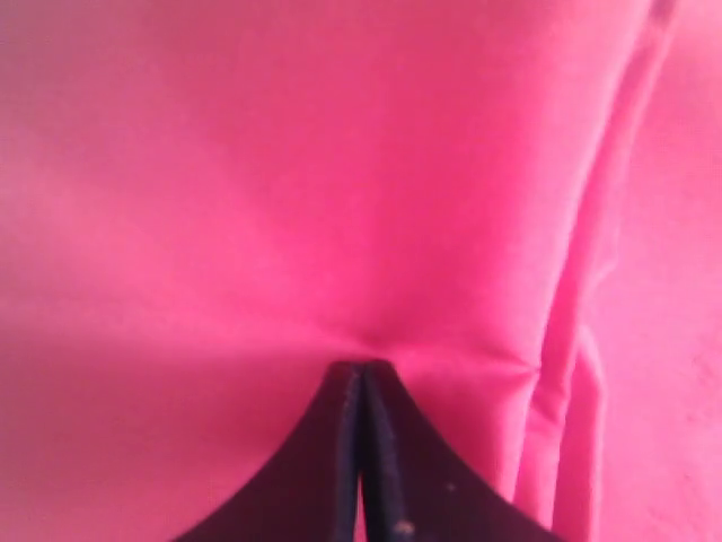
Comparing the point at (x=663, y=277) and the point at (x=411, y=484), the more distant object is the point at (x=663, y=277).
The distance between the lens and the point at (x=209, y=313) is 0.124 m.
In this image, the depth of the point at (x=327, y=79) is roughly 0.120 m.
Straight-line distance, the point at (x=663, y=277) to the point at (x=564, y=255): 0.020 m.
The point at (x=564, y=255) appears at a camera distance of 0.120 m.
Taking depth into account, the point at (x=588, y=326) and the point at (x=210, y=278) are 0.083 m apart.
